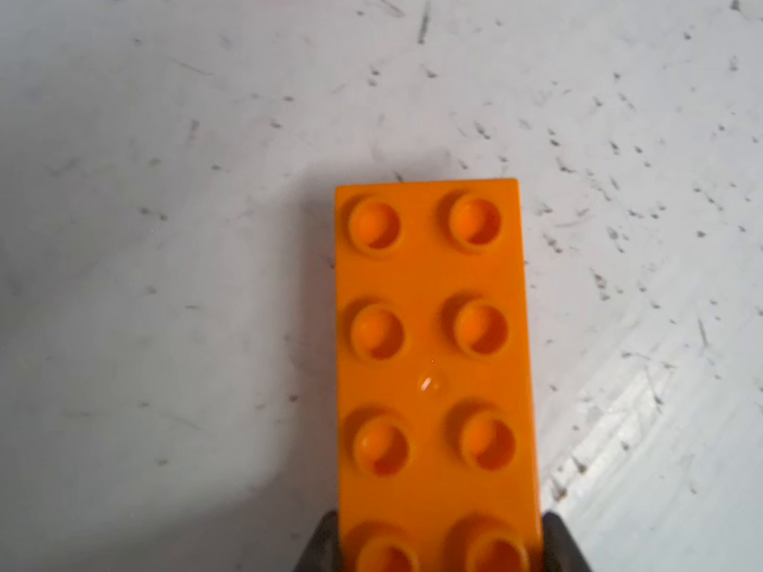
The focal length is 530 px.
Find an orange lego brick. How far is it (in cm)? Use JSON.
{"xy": [439, 491], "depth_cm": 8.3}
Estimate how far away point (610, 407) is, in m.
0.117
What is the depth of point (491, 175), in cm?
12.2
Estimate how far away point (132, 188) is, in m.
0.108
